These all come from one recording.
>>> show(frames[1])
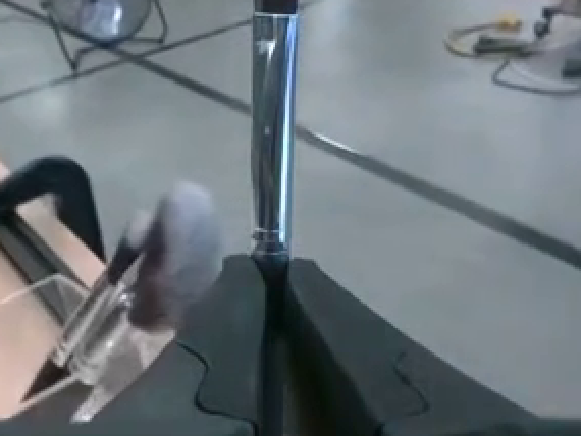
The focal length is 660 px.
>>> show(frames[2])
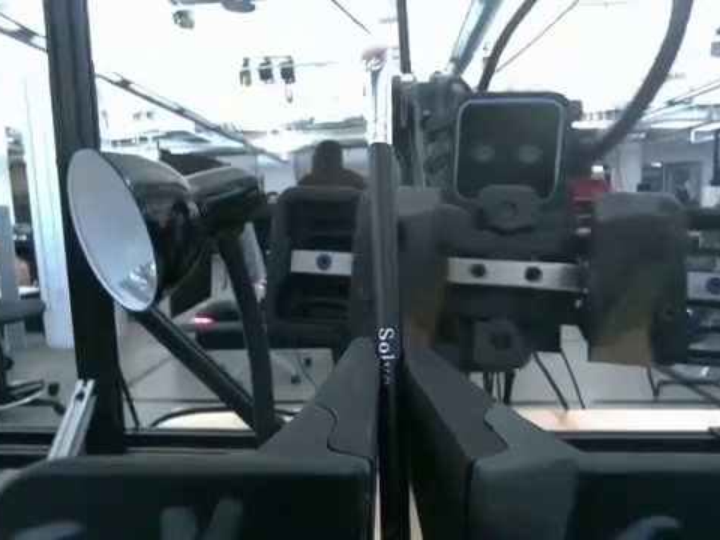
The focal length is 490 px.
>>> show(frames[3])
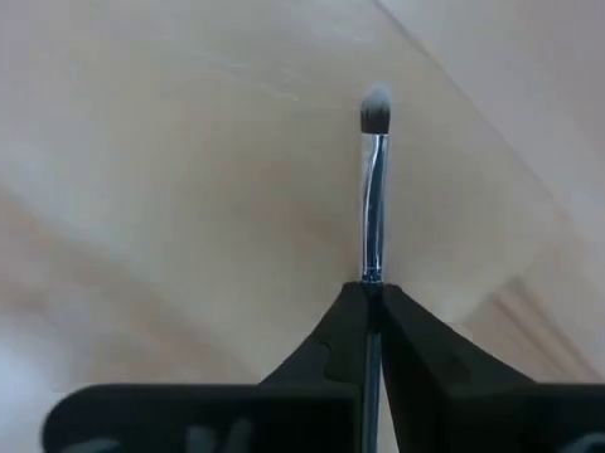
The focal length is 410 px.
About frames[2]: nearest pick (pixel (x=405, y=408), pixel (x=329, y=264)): pixel (x=405, y=408)
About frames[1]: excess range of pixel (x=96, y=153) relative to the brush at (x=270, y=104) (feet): 7.2
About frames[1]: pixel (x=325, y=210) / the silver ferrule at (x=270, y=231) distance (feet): 6.2
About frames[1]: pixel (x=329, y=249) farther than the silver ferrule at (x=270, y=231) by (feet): 5.7
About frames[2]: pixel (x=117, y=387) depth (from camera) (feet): 1.7
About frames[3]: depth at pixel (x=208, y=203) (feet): 0.4
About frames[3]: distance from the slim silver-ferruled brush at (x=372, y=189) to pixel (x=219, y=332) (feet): 0.2
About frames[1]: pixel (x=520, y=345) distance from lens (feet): 5.0
